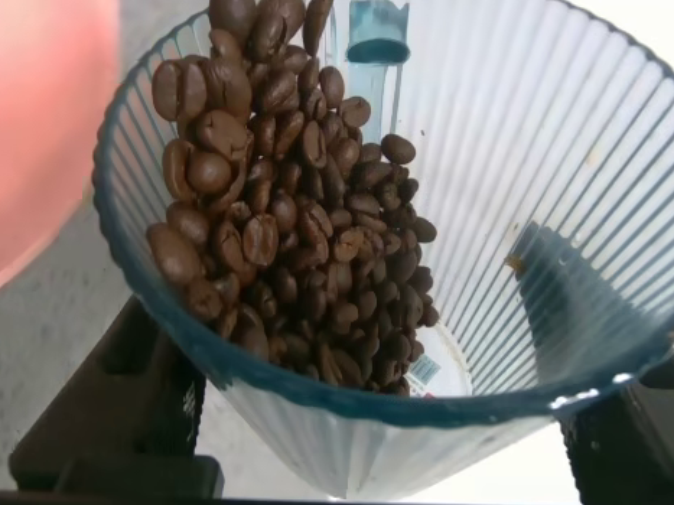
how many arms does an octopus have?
eight

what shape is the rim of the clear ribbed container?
round

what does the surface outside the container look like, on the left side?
pale grey, slightly speckled

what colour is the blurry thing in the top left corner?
pinkish red

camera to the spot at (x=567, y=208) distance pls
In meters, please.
0.118 m

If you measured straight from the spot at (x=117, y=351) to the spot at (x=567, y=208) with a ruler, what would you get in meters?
0.107 m

